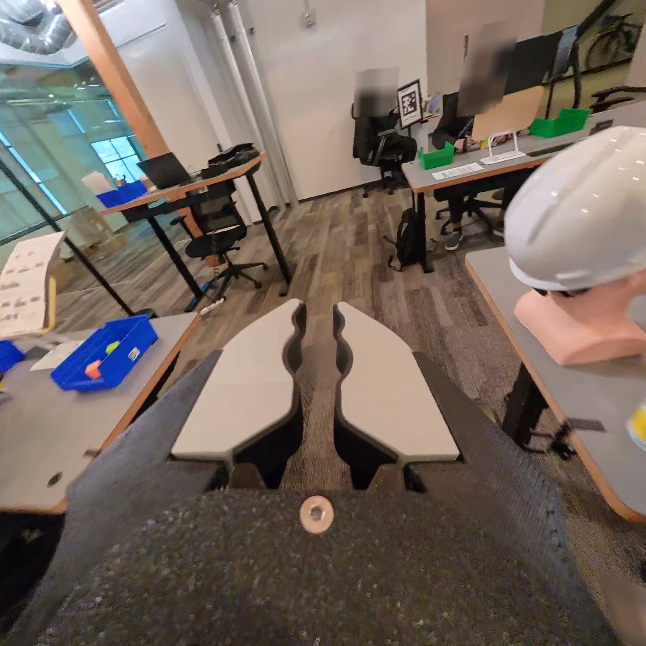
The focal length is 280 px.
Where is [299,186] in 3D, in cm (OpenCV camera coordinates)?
(-40.6, -230.7, 467.8)

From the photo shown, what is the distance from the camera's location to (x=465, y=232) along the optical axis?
2624mm

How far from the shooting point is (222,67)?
379.7 centimetres

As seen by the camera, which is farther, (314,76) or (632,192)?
(314,76)

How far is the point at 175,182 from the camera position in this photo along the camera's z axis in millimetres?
2113

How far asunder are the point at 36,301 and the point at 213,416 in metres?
1.529

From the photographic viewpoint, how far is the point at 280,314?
0.113 meters

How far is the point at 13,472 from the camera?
30.18 inches

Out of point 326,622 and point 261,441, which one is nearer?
point 326,622

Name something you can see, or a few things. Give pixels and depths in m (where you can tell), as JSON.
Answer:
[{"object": "blue bin", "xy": [99, 355]}, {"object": "grey desk", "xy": [35, 433], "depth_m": 0.871}]

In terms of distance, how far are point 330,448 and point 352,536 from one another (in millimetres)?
1431

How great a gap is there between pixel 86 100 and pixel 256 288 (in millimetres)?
4279

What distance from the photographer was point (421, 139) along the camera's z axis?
4149mm

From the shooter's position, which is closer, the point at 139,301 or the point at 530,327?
the point at 530,327

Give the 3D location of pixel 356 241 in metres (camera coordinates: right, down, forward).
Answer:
(0.367, -0.924, 3.122)

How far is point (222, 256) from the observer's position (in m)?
2.800

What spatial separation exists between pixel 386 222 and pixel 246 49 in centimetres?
287.4

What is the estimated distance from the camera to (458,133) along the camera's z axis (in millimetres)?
2211
